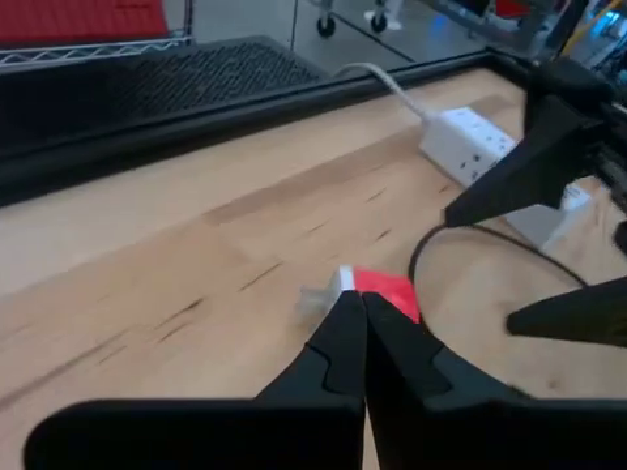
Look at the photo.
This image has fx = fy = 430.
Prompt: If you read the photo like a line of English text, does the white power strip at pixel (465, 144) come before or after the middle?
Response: after

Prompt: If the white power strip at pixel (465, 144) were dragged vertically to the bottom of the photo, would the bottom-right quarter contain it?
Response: yes

